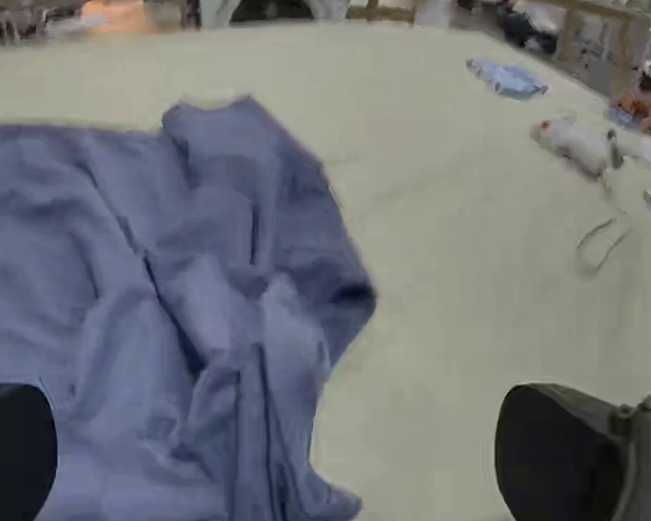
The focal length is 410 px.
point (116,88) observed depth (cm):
55.0
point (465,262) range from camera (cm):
30.3
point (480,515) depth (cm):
17.0
